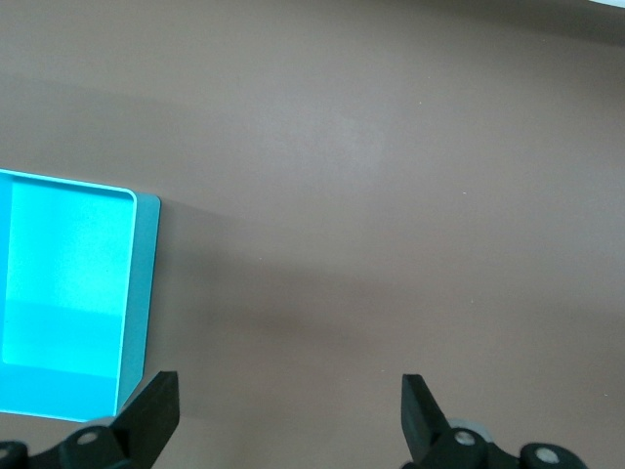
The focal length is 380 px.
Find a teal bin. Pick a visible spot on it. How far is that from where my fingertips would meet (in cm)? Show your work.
Where the fingertips would meet: pixel (291, 381), depth ≈ 16.4 cm
Teal bin: pixel (79, 239), depth ≈ 57.4 cm
Ahead = object depth - fingertip depth = 57.4 - 16.4 = 41.0 cm
Right of the fingertips ≈ -35.1 cm
Down from the fingertips ≈ -6.1 cm
Total distance = sqrt(ahead^2 + right^2 + down^2) = sqrt(41.0^2 + (-35.1)^2 + (-6.1)^2) = 54.3 cm
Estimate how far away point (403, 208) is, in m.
0.57
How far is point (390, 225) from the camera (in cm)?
57.3
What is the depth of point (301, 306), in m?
0.59
